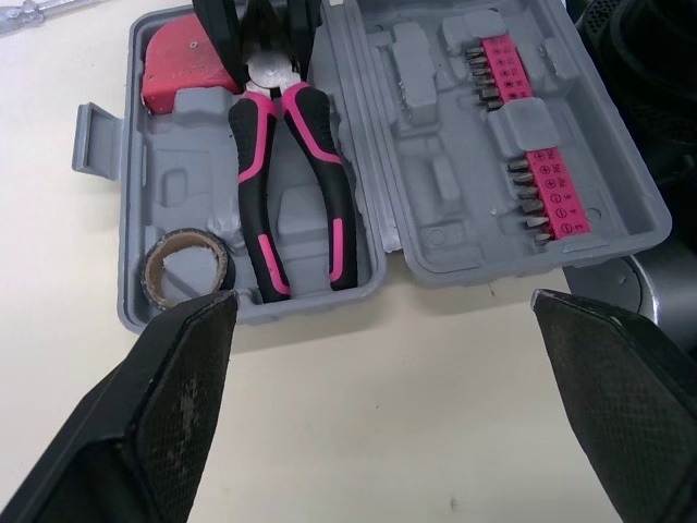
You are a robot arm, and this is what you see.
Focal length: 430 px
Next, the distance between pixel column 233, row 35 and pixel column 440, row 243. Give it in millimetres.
Around 139 mm
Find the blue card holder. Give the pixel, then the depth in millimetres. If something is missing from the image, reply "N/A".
N/A
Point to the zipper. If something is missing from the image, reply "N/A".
N/A
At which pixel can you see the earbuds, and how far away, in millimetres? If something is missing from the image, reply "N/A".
N/A
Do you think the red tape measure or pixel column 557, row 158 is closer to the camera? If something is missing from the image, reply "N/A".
Pixel column 557, row 158
